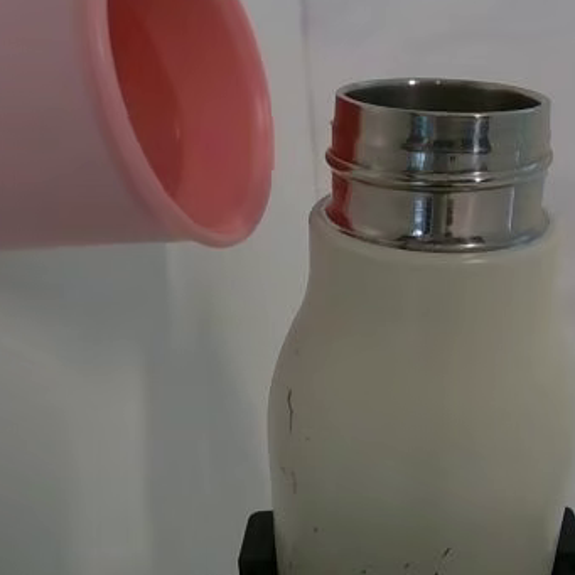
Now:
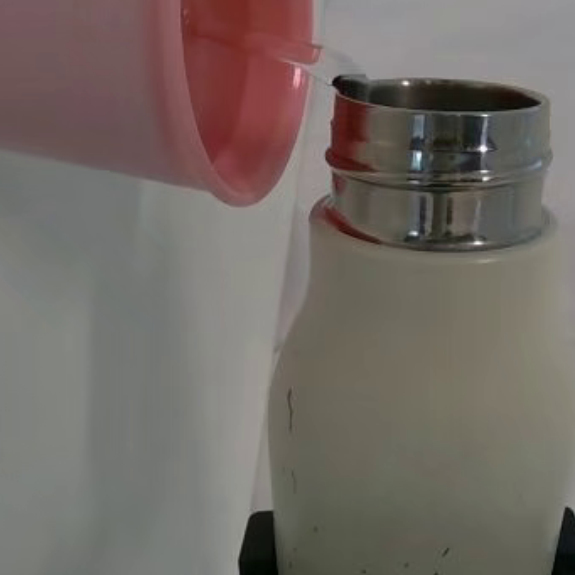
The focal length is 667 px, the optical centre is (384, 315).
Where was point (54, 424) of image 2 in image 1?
[131, 482]
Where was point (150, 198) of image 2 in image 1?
[175, 258]
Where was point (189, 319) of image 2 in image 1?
[239, 362]
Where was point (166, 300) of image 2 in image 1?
[212, 349]
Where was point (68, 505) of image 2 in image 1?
[161, 554]
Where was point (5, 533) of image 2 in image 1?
out of view
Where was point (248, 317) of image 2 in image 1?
hidden
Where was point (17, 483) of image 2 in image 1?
[109, 541]
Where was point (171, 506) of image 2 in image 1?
hidden
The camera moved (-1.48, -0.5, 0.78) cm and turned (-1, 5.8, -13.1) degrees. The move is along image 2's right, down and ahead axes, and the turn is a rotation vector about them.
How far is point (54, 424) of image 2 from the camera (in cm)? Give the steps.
In image 1: (131, 482)
Lens distortion: small
Corrected for the turn = (131, 482) rotated by (1, -5.8, 13.1) degrees = (20, 405)
Disparity in x = 20 - 54 = -34 px
Pixels from centre = 20 - 384 = -364 px
Depth = (focal length × move right - pixels from centre × move ahead) / disparity = (667 × (-1.48) - (-364) × 0.78) / (-34) = (-987.16 - (-283.92)) / (-34) = -703.24 / (-34) = 20.7 cm
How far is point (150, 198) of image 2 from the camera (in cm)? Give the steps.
In image 1: (175, 258)
Lens distortion: small
Corrected for the turn = (175, 258) rotated by (1, -5.8, 13.1) degrees = (119, 188)
Disparity in x = 119 - 150 = -31 px
Pixels from centre = 119 - 384 = -265 px
Depth = (focal length × move right - pixels from centre × move ahead) / disparity = (667 × (-1.48) - (-265) × 0.78) / (-31) = (-987.16 - (-206.7)) / (-31) = -780.46 / (-31) = 25.2 cm
